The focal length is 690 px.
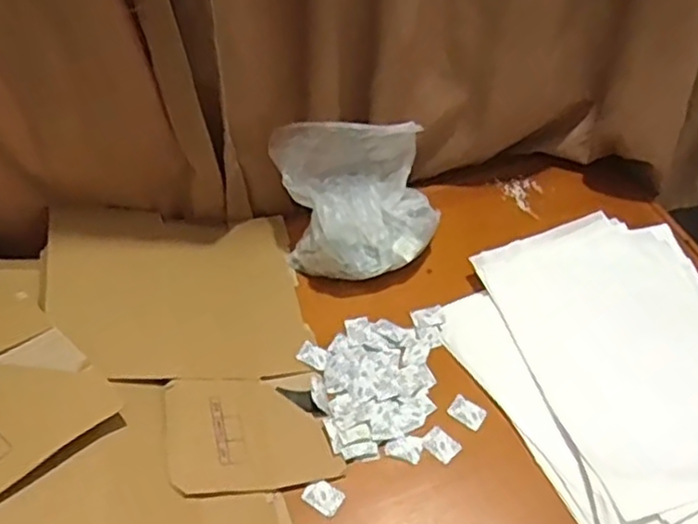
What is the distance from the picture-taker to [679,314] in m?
0.881

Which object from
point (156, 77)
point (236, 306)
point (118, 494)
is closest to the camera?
point (118, 494)

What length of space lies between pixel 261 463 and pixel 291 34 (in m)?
0.479

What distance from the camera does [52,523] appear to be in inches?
24.42

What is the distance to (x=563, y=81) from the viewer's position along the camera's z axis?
96.3 centimetres

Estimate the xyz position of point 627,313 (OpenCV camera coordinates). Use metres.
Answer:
(0.358, 0.066, 0.888)

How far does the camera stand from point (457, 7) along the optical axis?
821 mm

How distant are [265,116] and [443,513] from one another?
0.518m

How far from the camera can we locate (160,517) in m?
0.671

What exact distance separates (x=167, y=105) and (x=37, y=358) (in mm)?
307

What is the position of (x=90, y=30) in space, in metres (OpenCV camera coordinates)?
(-0.262, -0.235, 0.700)

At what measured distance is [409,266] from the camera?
0.945 metres

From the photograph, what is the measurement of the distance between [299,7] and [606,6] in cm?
39.5

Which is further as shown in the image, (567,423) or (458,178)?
(458,178)

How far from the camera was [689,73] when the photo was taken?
0.875 meters

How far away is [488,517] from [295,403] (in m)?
0.244

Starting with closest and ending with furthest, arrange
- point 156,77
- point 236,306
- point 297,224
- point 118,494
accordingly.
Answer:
point 118,494, point 156,77, point 236,306, point 297,224

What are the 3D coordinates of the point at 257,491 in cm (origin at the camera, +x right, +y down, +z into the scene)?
(-9.6, 24.2, 72.8)

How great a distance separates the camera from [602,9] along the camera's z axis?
870 mm

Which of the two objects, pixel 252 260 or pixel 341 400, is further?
pixel 252 260

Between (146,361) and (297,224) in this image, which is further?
(297,224)

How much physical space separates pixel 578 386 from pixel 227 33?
1.865 ft

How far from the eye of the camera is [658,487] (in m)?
0.706
